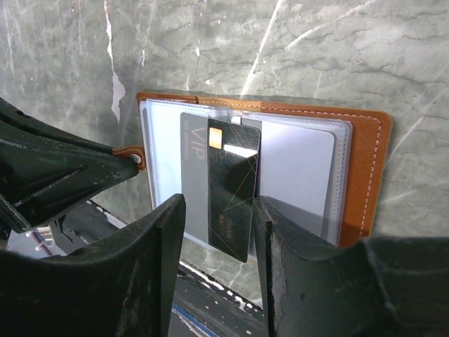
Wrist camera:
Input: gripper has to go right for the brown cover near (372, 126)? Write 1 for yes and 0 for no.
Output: 1
